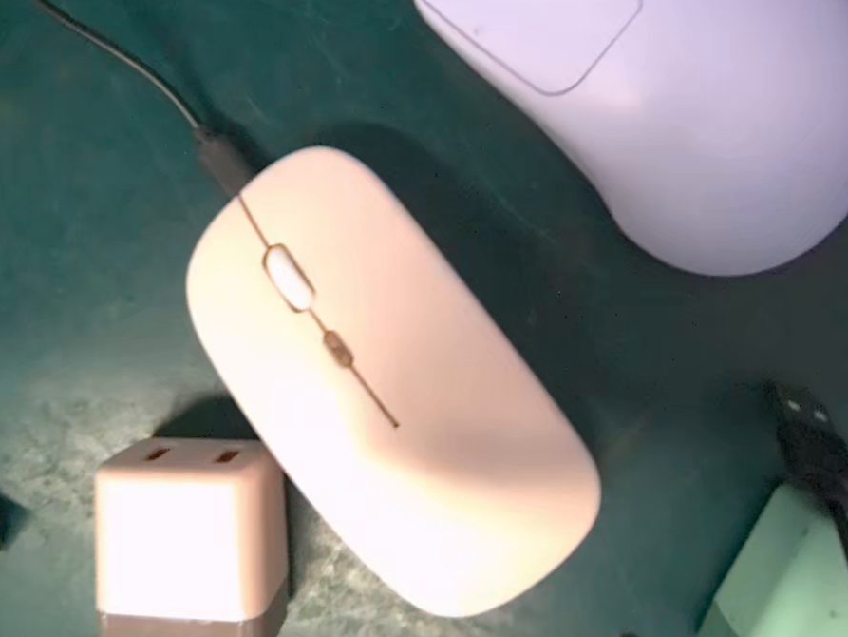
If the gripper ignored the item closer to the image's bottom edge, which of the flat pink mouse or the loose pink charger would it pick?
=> The flat pink mouse.
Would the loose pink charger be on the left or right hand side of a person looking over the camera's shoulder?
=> Left.
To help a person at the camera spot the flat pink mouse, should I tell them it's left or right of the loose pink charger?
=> Right.
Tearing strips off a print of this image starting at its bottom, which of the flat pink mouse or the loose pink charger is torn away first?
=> The loose pink charger.
